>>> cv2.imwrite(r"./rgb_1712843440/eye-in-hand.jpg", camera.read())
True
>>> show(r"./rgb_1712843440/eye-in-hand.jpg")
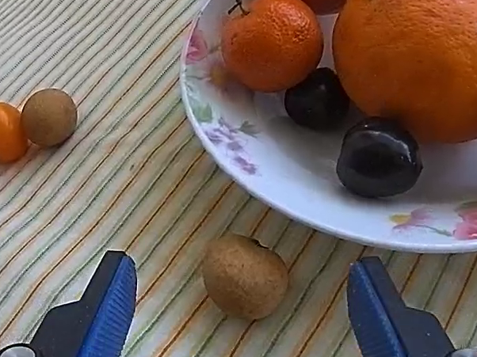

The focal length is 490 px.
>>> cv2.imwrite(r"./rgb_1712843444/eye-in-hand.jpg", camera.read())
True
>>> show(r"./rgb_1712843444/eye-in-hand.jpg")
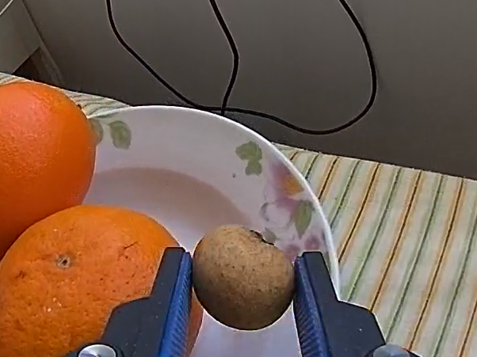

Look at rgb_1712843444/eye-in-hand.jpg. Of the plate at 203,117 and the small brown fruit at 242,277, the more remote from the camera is the plate.
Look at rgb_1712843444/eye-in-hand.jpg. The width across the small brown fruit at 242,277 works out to 0.027 m.
